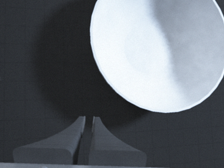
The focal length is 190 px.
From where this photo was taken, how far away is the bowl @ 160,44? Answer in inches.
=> 12.1 in
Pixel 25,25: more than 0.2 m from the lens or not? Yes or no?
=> Yes
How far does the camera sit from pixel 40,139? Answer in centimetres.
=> 25.6 cm
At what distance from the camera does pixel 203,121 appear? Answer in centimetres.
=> 31.3 cm
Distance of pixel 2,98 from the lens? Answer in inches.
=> 9.9 in
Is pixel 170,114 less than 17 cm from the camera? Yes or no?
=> No
